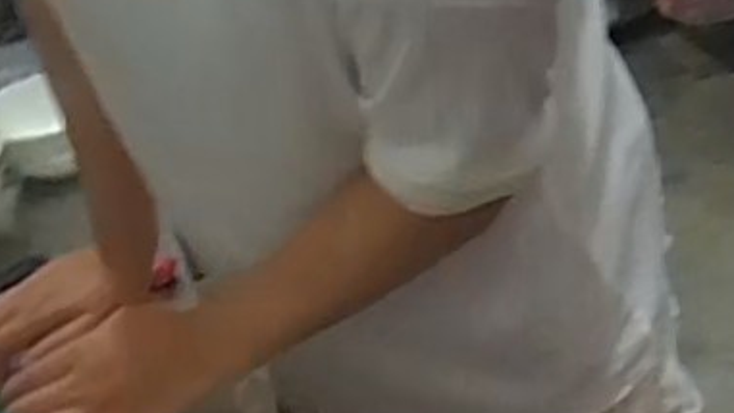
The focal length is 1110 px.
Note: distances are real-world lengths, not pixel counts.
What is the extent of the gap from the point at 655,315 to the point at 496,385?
12.1 cm

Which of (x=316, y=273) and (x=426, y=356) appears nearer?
(x=316, y=273)

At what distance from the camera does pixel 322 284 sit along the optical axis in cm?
61.3

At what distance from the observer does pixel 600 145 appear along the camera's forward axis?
2.182 ft

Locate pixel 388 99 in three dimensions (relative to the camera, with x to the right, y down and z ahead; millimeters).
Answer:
(10, -50, 522)

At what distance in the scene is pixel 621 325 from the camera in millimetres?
726

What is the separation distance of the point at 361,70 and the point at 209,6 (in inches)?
3.61

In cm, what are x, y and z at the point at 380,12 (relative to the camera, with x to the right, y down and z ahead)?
(0.6, -8.4, 48.6)

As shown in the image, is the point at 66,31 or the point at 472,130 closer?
the point at 472,130

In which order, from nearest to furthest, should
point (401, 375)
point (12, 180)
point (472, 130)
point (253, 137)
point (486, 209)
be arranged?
1. point (472, 130)
2. point (486, 209)
3. point (253, 137)
4. point (401, 375)
5. point (12, 180)

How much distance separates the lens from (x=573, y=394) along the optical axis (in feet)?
2.452

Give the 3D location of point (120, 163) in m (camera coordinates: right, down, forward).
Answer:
(-0.170, -0.030, 0.801)

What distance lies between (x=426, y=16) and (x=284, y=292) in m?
0.208

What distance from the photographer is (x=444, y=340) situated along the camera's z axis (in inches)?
27.80

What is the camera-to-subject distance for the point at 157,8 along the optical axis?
60.2 centimetres

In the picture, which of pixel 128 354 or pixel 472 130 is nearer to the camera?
pixel 472 130

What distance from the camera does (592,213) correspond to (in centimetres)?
67.2

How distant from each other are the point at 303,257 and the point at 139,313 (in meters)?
0.155

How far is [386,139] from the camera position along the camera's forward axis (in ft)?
1.780

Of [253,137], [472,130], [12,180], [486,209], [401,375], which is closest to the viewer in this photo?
[472,130]

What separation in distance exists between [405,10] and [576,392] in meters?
0.363

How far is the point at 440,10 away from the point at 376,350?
0.305 meters

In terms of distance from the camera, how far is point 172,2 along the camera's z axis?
0.587 metres
